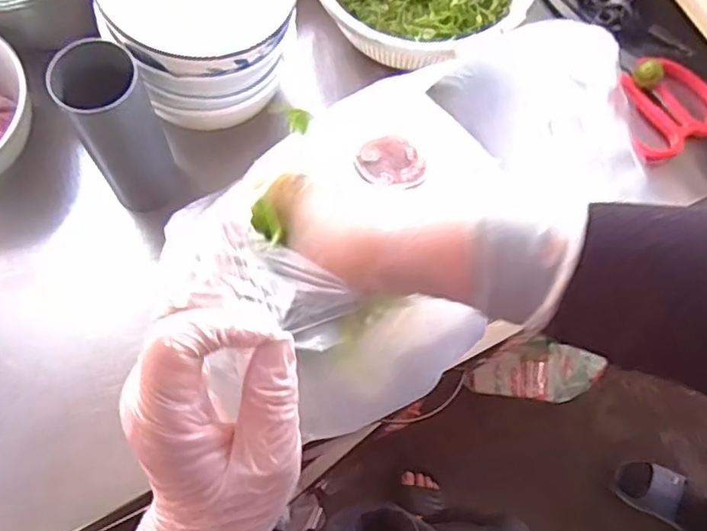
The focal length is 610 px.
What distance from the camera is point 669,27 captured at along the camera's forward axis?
1.985ft

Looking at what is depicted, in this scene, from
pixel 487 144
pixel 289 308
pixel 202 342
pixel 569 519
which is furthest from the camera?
pixel 569 519

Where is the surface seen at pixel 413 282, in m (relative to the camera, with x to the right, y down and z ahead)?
(0.028, 0.010, 0.295)

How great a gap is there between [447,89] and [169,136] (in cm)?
23.8

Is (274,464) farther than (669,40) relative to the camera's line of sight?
No

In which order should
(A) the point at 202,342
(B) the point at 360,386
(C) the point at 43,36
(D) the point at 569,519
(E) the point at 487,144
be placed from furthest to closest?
(D) the point at 569,519
(C) the point at 43,36
(E) the point at 487,144
(B) the point at 360,386
(A) the point at 202,342

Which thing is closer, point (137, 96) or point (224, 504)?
point (224, 504)

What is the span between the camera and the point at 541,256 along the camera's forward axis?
0.887 ft

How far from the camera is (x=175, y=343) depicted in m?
0.214

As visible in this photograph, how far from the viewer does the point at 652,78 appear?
1.866 ft

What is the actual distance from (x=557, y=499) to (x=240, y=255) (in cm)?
112.8

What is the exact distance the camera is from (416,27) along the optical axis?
0.587m

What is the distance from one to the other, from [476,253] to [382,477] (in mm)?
1008

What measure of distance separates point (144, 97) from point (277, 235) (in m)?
0.212

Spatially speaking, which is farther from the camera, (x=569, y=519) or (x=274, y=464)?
(x=569, y=519)

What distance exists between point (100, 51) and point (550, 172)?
343 mm

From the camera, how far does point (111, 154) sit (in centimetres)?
46.6

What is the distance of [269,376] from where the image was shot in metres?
0.234

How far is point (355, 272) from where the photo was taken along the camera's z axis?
11.75 inches

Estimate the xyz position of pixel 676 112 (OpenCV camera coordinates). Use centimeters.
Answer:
(28.1, -12.9, 57.7)

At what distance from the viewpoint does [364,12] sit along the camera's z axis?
59.3 centimetres

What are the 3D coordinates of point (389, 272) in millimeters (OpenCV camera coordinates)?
(16, 5, 295)

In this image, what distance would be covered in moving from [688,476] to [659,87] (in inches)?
37.41
